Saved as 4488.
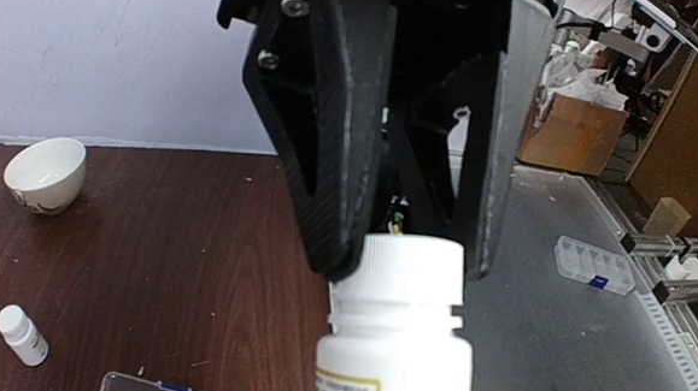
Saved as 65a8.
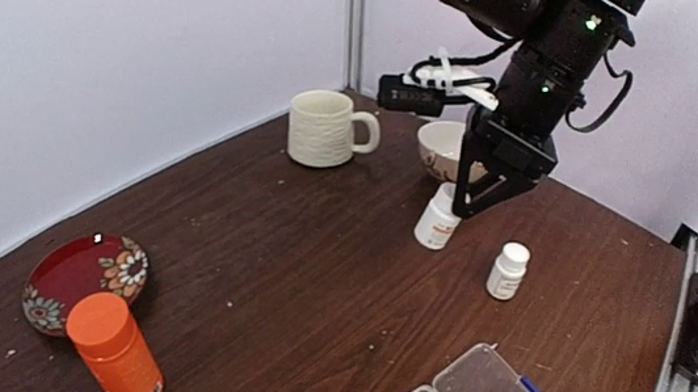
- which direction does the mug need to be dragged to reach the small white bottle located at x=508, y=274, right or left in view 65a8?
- right
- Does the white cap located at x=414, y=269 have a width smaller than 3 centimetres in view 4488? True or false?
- true
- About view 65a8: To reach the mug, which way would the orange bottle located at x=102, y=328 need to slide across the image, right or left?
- right
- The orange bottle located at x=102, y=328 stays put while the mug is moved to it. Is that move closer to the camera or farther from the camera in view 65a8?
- closer
